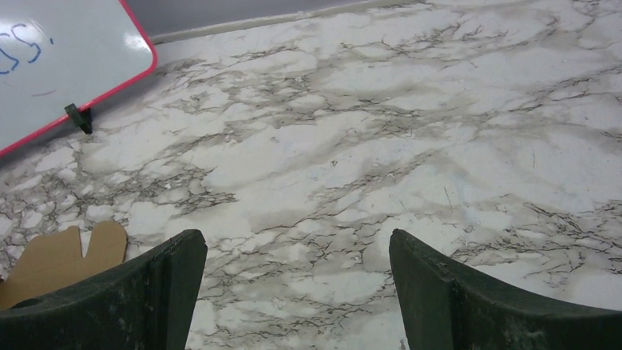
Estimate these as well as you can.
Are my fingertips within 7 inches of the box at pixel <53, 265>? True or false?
False

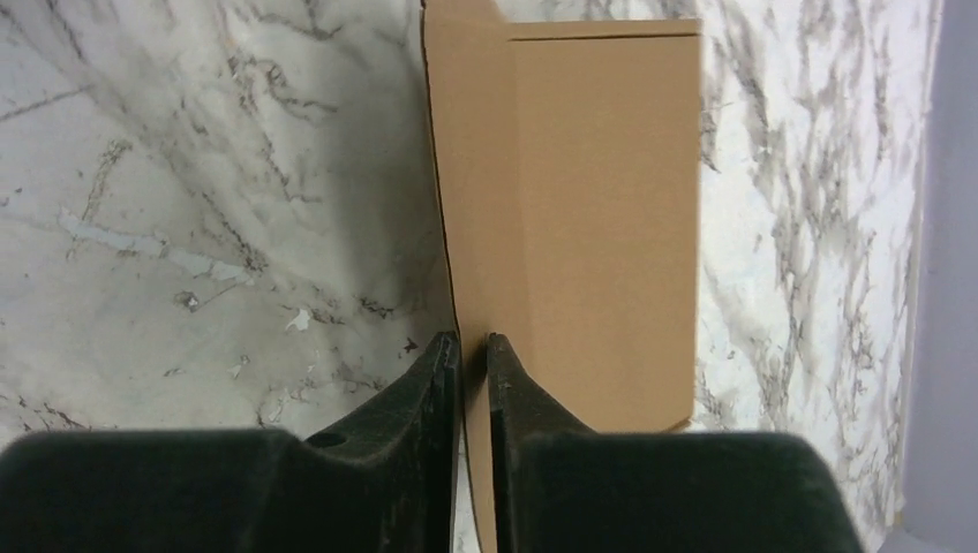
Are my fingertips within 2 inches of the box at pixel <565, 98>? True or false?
False

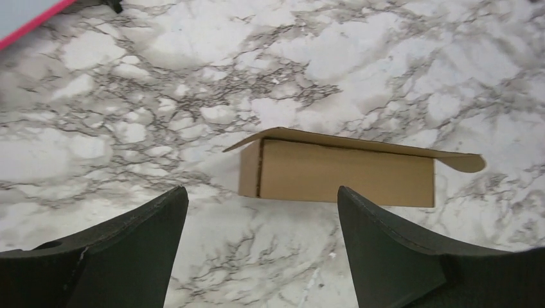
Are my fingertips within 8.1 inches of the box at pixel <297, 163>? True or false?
True

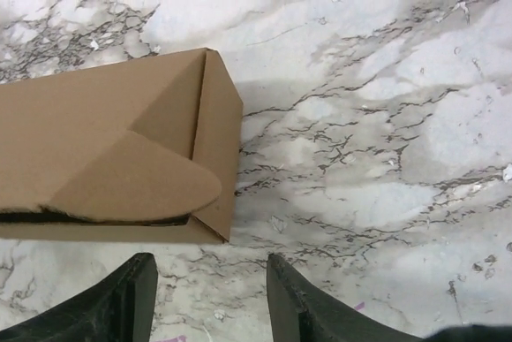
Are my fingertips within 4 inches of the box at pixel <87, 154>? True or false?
True

